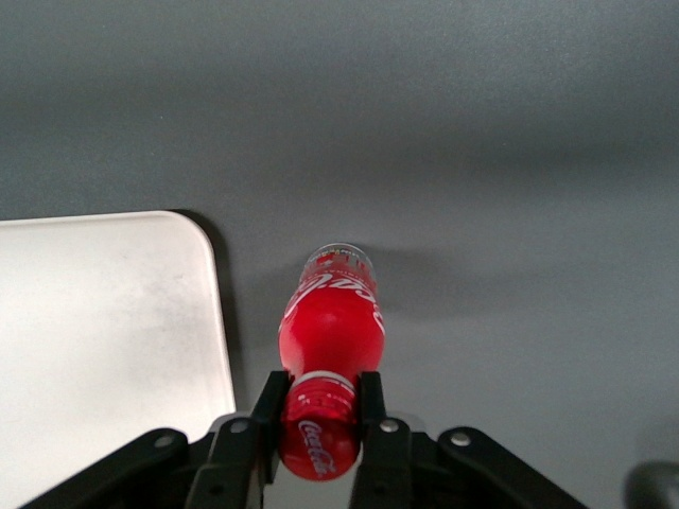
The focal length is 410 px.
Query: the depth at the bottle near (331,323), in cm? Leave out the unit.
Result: 16.4
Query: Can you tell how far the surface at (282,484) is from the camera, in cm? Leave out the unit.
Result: 34.2
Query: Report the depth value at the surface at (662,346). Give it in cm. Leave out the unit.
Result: 31.7
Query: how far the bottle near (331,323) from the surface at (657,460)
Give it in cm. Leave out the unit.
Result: 35.2
